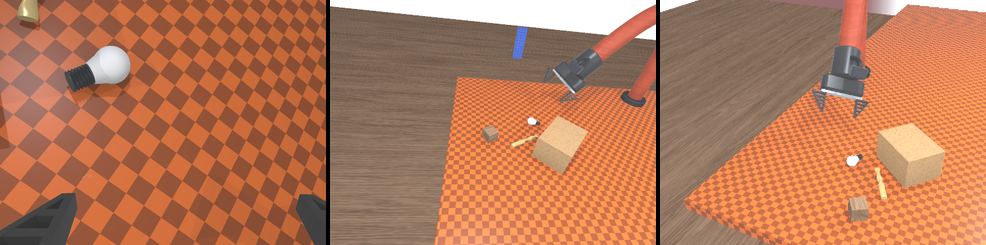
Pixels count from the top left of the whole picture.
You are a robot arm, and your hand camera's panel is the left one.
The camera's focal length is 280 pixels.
Seen from the camera, the bulb located at (100, 69) lies at a depth of 17.1 cm.
The distance from the camera to the spot at (115, 221) is 17.2 cm.
From the lens, the spot at (292, 45) is about 25.7 cm away.
When the spot at (18, 154) and the spot at (49, 10) are compared by camera distance, the farther is the spot at (49, 10).
